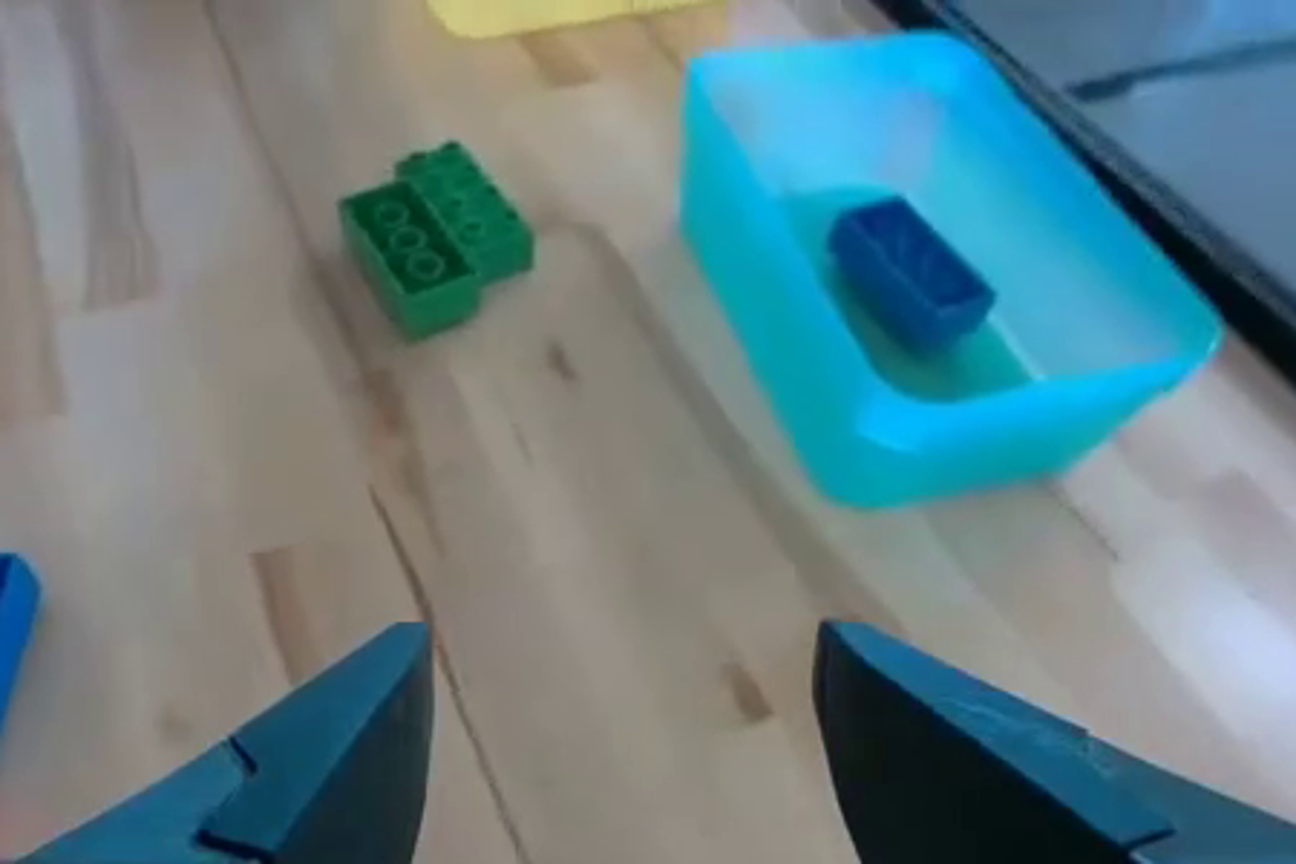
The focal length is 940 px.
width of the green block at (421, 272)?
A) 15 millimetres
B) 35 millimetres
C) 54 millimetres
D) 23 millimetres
B
